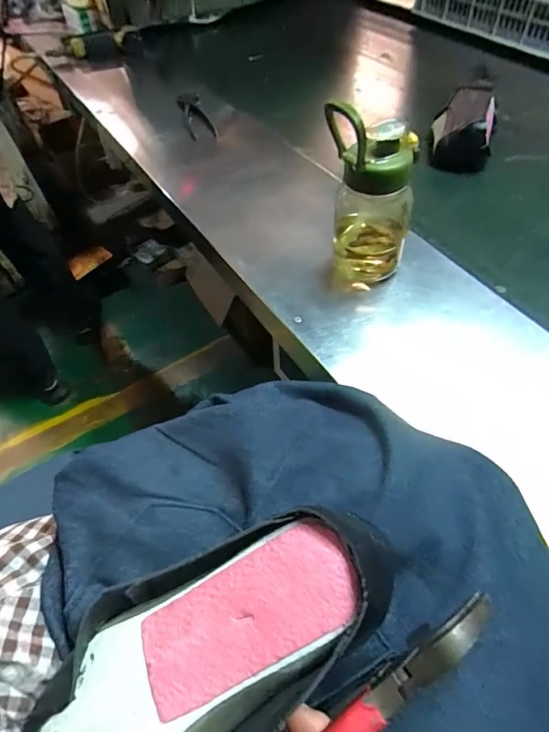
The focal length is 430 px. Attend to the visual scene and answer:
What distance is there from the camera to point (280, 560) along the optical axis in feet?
0.723

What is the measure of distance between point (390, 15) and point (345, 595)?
1.390 metres

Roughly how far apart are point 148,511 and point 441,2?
4.704ft

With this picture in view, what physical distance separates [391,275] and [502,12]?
2.970 feet

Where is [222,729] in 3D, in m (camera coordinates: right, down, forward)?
(-0.026, 0.184, 0.215)

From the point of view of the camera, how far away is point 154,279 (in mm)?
1665

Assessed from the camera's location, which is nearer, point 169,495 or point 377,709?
point 377,709

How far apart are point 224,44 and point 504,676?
1.426 meters

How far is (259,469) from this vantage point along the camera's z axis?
1.033 feet

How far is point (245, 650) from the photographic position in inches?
8.37

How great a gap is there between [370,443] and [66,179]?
1.783 meters

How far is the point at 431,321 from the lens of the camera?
1.672 ft

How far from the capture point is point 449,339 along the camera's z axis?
0.496 meters

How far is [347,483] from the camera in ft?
1.014

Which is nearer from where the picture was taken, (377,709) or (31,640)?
(377,709)

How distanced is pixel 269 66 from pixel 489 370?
1095 millimetres

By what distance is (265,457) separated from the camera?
0.322 m

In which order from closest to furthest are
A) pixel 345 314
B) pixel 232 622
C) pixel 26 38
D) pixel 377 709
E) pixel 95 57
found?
pixel 377 709, pixel 232 622, pixel 345 314, pixel 95 57, pixel 26 38

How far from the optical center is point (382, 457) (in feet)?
1.041

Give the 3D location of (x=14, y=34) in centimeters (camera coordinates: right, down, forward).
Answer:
(-80.2, -102.3, 131.4)

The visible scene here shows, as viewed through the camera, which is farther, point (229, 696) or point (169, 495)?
point (169, 495)

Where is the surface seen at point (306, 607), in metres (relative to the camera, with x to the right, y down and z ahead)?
(0.015, 0.117, 0.206)

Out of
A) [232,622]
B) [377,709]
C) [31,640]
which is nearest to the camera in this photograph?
[377,709]
